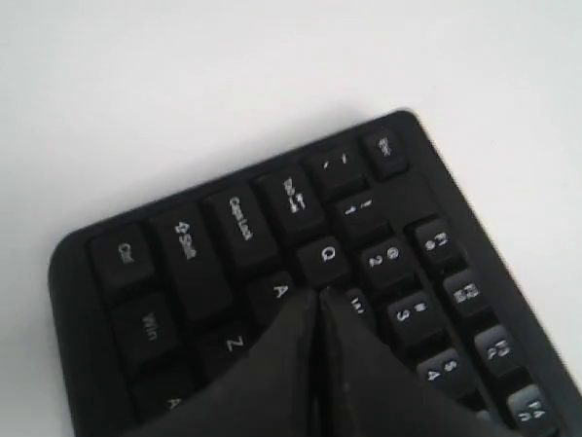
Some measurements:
(1) How much reach is still needed along the approach axis to get level with the key at (280, 290)?
[A] 3 centimeters [B] 2 centimeters [C] 1 centimeter [D] 7 centimeters
Solution: [A] 3 centimeters
(2) Is the key at (280, 290) positioned to the left or right of the gripper in this frame?
[A] right [B] left
Solution: [B] left
